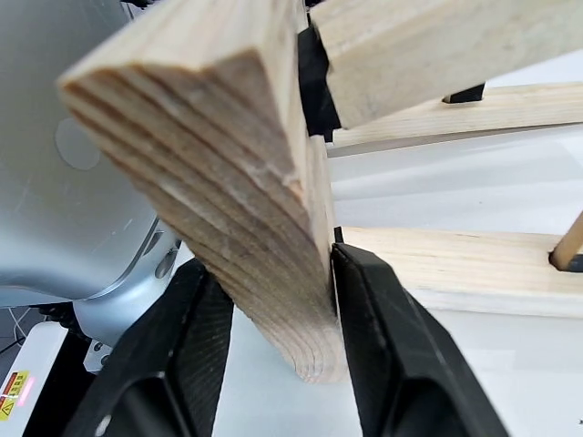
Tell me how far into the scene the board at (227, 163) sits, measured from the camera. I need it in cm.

The camera is 5.2 cm from the board at (227, 163).

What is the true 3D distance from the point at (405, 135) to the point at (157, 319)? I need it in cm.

Somewhere around 25.4 cm.

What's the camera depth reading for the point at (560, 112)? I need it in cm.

Somewhere near 22.3 cm.

